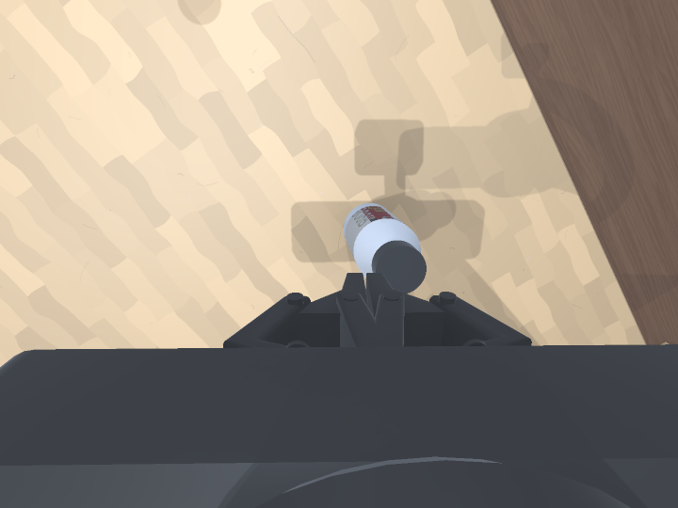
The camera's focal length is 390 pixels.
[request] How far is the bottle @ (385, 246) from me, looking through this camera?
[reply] 0.227 meters.
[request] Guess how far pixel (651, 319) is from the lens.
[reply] 1.522 meters.
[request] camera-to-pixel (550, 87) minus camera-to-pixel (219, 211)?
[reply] 0.922 meters.
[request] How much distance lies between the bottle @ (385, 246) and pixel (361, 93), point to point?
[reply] 0.139 meters.
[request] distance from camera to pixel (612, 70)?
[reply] 1.237 meters.
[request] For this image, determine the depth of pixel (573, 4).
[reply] 1.172 meters.
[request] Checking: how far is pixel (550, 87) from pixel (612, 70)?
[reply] 0.207 meters.
